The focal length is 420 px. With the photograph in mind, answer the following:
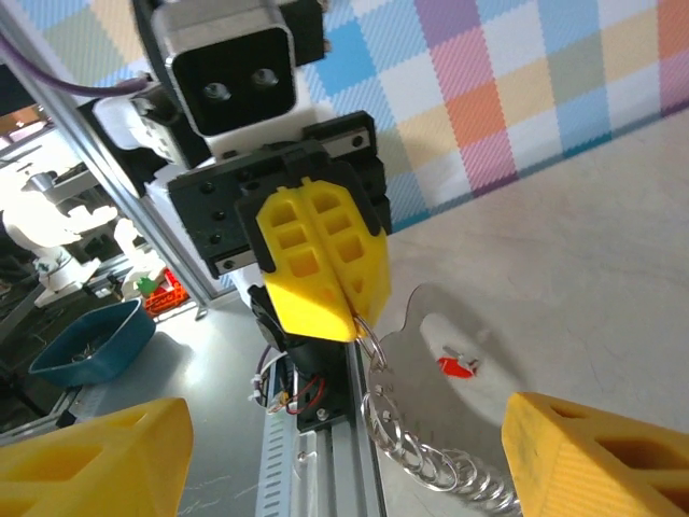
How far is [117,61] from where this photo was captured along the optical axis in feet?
2.147

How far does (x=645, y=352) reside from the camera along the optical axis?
390 mm

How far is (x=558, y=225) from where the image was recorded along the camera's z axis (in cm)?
58.8

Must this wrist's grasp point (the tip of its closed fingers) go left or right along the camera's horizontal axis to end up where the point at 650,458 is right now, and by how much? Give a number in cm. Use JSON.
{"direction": "right", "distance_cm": 5.0}

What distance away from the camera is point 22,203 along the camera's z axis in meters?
0.915

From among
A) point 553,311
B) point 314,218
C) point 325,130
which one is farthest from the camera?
point 553,311

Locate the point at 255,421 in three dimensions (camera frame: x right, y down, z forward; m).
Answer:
(-0.105, 0.203, 0.531)

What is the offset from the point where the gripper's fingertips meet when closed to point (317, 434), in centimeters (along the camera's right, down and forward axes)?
(-2.7, 16.2, 38.3)

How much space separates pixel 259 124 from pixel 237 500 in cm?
41.3

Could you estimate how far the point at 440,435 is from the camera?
41.2cm

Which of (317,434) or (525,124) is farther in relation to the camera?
(525,124)

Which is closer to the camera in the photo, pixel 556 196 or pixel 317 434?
pixel 317 434

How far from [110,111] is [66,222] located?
87.5 cm

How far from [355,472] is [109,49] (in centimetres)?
68.9

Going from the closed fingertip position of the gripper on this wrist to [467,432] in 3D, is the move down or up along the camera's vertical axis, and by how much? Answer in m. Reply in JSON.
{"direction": "down", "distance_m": 0.130}

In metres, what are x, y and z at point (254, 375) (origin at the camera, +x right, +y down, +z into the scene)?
(-0.122, 0.165, 0.605)

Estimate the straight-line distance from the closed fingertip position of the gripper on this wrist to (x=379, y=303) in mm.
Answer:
73

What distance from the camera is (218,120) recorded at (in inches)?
6.30

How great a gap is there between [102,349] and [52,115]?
1.271ft

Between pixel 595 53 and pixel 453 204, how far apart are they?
33.0 cm

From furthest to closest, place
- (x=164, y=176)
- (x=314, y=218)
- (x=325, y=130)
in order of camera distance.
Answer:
1. (x=164, y=176)
2. (x=325, y=130)
3. (x=314, y=218)

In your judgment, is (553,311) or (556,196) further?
(556,196)

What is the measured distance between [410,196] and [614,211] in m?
0.333

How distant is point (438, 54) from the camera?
66.9cm

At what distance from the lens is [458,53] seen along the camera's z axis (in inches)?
26.40

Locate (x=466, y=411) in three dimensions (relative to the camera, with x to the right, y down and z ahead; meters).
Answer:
(0.127, 0.151, 0.420)

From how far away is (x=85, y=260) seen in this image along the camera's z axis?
132.4 centimetres
